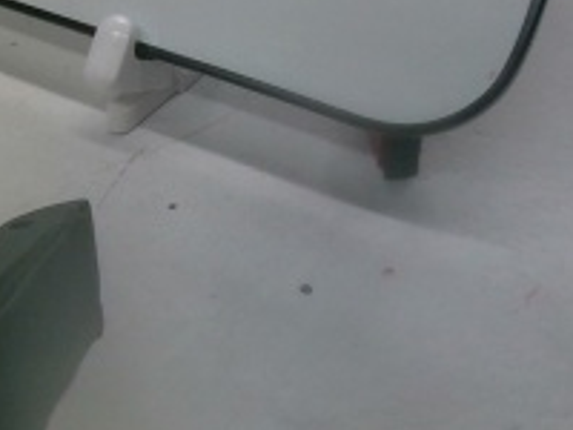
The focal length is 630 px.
I'd like the distance from the camera to point (53, 150). I need it in centimeters.
19.4 centimetres

Figure out whether point (474, 47) or point (253, 207) is nearer the camera.
point (474, 47)

At what distance from the camera does point (265, 299) appear in centimeters?
15.8 centimetres

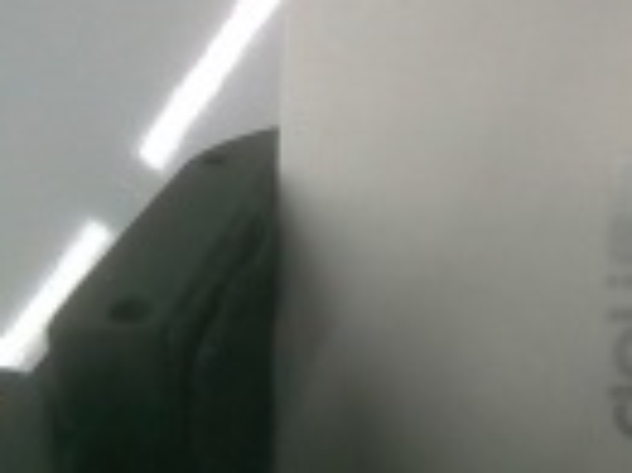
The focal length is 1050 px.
I'd like the distance from the camera to point (262, 190). I need it in centimeters.
9.0 centimetres

Figure out whether point (311, 113) or point (79, 195) is nearer the camera.
point (311, 113)

At what distance from the camera does point (127, 31) appear in centimeters?
17.3 centimetres

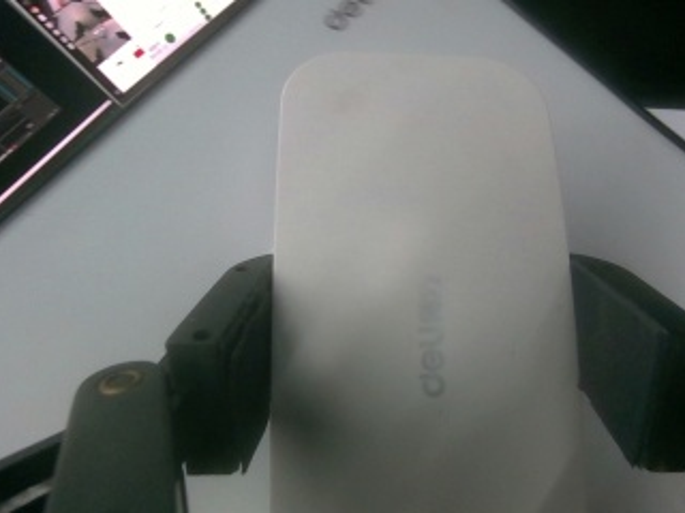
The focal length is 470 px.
I'd like the distance from the camera to point (309, 420). I need it in centimeters.
8.6 centimetres

Figure out whether point (52, 154) or point (480, 417) is nearer the camera.
point (480, 417)

At what distance from the camera does point (37, 35) appear in centimeters?
131.2 centimetres

